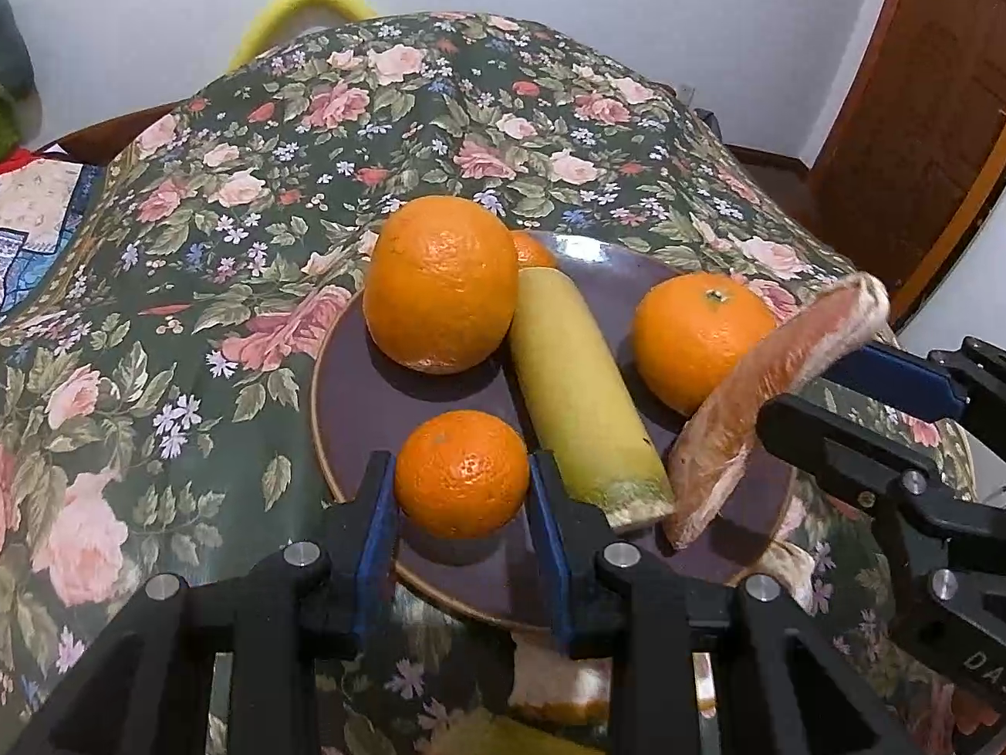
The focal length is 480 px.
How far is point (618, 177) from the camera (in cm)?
32.3
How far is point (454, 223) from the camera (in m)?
0.157
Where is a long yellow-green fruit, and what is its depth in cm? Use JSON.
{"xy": [577, 399], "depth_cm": 14.5}
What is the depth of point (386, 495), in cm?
9.9
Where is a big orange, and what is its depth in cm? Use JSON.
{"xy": [444, 273], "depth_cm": 15.1}
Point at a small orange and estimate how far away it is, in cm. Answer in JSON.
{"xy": [461, 468], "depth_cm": 10.2}
